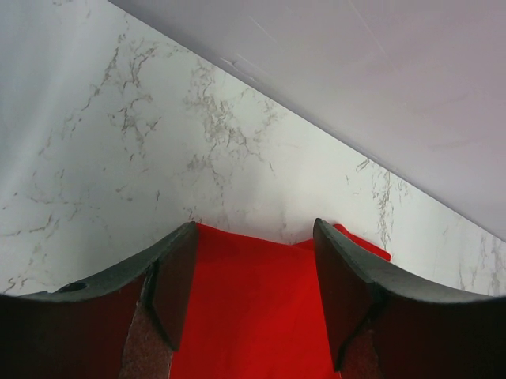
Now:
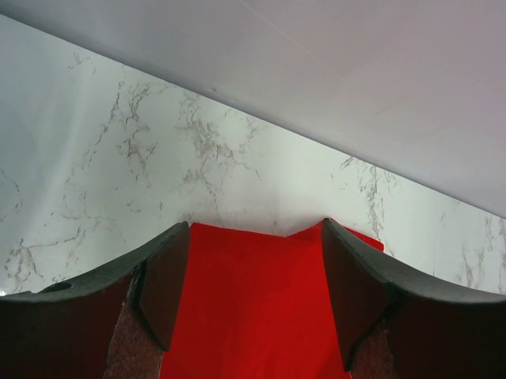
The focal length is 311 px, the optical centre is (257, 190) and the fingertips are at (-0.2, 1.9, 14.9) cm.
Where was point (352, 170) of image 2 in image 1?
[367, 174]
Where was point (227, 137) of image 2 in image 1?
[242, 121]
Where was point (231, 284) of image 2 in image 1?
[231, 295]
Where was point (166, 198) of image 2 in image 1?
[165, 187]
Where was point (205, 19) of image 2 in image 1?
out of view
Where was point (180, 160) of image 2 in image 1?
[186, 142]
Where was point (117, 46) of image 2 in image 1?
out of view
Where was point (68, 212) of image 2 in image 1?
[38, 193]
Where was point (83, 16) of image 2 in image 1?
out of view
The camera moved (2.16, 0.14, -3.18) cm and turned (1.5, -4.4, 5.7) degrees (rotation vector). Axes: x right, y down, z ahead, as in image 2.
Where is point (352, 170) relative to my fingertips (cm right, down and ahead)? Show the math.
Match in image 1: (367, 174)
Lens distortion: small
Without the rotation = (367, 174) rotated by (-1.5, 4.4, -5.7) degrees = (393, 169)
Parallax in x = 393 - 352 = 41 px
Pixels from centre = 393 - 257 = 136 px
Depth = (focal length × move right - pixels from centre × move ahead) / parallax = (311 × 2.16 - 136 × (-3.18)) / 41 = (671.76 - (-432.48)) / 41 = 1104.24 / 41 = 26.9 cm
Right of the camera = (x - centre x) × depth / focal length = (352 - 257) × 26.9 / 311 = 8.2 cm
Down from the camera = (y - centre y) × depth / focal length = (170 - 190) × 26.9 / 311 = -1.7 cm
Offset = (right, down, depth) - fingertips = (8.2, -1.7, 26.9) - (-0.2, 1.9, 14.9) = (8.4, -3.6, 12.0) cm
Would the fingertips close on that exact spot? no
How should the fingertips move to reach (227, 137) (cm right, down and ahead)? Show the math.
Match in image 1: (242, 121)
Lens distortion: small
Without the rotation = (242, 121) rotated by (-1.5, 4.4, -5.7) degrees = (260, 130)
Parallax in x = 260 - 227 = 33 px
Pixels from centre = 260 - 257 = 3 px
Depth = (focal length × move right - pixels from centre × move ahead) / parallax = (311 × 2.16 - 3 × (-3.18)) / 33 = (671.76 - (-9.54)) / 33 = 681.3 / 33 = 20.6 cm
Right of the camera = (x - centre x) × depth / focal length = (227 - 257) × 20.6 / 311 = -2.0 cm
Down from the camera = (y - centre y) × depth / focal length = (137 - 190) × 20.6 / 311 = -3.5 cm
Offset = (right, down, depth) - fingertips = (-2.0, -3.5, 20.6) - (-0.2, 1.9, 14.9) = (-1.8, -5.4, 5.7) cm
Would the fingertips close on that exact spot? no
